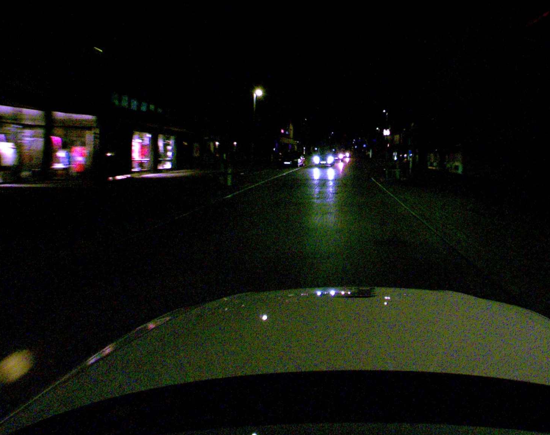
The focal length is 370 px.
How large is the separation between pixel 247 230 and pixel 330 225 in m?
1.70

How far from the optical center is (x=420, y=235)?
21.6 ft

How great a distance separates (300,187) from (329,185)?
1493 millimetres

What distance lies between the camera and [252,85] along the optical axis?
43654 millimetres

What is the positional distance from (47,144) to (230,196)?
35.4 ft

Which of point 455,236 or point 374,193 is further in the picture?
point 374,193

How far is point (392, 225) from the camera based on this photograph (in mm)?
7407

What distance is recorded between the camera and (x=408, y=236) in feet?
21.4

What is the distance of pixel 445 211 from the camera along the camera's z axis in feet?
27.9

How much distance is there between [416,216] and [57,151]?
17.3 meters

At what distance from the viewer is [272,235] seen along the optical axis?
23.1ft

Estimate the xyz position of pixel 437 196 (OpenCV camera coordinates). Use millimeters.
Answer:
(5250, -581, 11234)

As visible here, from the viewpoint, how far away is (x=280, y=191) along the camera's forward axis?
14650mm

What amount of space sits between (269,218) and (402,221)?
3.04 meters

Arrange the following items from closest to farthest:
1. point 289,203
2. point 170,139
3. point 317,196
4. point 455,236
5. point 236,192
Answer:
1. point 455,236
2. point 289,203
3. point 317,196
4. point 236,192
5. point 170,139

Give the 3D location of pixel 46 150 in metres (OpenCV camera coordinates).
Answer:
(-10.34, -3.19, 18.84)

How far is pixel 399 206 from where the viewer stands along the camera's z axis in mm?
9973

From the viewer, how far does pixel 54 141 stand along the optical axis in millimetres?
19182

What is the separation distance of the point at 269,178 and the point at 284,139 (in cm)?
2865

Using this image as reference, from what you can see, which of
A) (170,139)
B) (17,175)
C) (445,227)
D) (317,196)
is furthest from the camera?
(170,139)

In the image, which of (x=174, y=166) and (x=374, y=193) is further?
(x=174, y=166)

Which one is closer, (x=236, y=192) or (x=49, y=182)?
(x=236, y=192)

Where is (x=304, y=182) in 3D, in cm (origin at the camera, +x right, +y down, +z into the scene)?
(156, -171, 1847)
